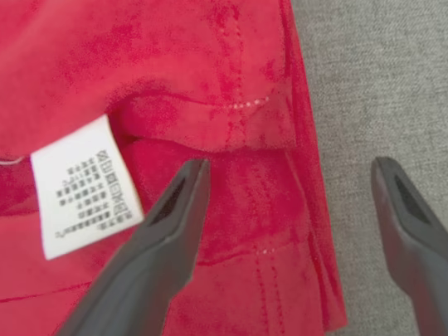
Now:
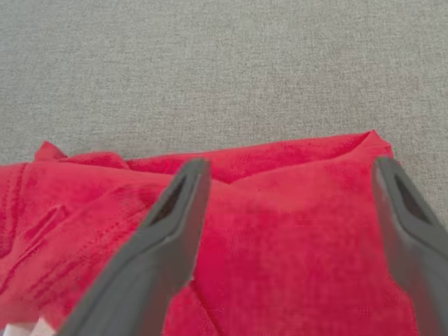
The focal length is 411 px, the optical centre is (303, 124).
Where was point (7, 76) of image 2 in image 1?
out of view
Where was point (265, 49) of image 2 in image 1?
out of view
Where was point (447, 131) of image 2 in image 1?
out of view
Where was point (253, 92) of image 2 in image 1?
out of view
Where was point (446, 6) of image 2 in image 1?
out of view
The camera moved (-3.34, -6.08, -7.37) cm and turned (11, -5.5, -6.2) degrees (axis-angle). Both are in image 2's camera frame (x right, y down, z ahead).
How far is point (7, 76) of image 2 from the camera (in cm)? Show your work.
Same point in image 1: out of view, so can't triangulate
Depth by eye ≈ 28.4 cm
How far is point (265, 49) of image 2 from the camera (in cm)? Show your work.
Same point in image 1: out of view, so can't triangulate
Depth by eye ≈ 27.2 cm
